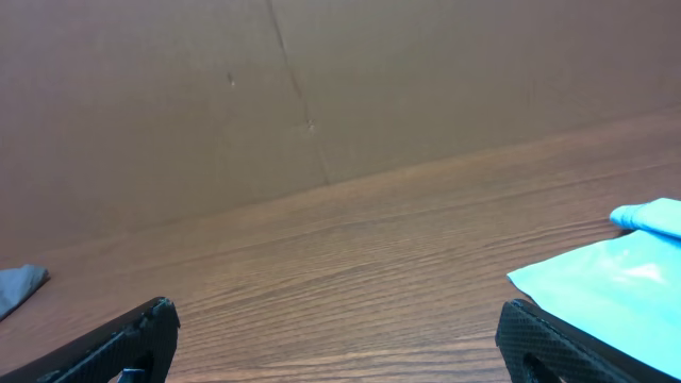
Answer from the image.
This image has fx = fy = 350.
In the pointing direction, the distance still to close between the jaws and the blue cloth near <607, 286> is 15.9 cm.
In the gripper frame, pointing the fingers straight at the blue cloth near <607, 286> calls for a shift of 22.7 cm right and 12.3 cm down.
